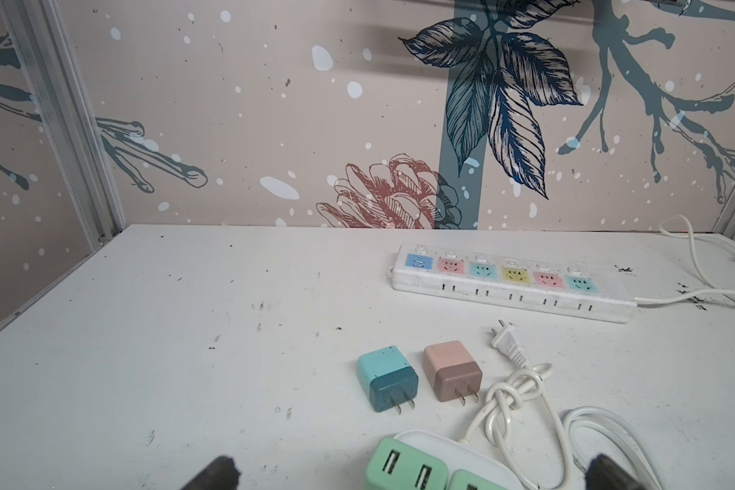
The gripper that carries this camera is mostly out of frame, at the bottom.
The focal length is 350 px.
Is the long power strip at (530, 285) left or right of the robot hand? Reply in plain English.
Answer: The side of the gripper that the long power strip at (530, 285) is on is the right.
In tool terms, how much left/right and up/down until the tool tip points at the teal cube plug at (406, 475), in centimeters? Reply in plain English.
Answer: To center the teal cube plug at (406, 475) on the tool axis, the gripper moves 0.0 cm right and 7.9 cm down.
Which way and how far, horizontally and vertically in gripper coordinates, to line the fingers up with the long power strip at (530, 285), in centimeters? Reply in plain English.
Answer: To line the gripper up with the long power strip at (530, 285) in its own frame, it should move 15.7 cm right and 12.2 cm down.
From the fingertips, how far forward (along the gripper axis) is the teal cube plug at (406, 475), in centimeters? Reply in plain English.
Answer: The forward offset of the teal cube plug at (406, 475) from the gripper's fingertips along the gripper's axis is 5.5 cm.
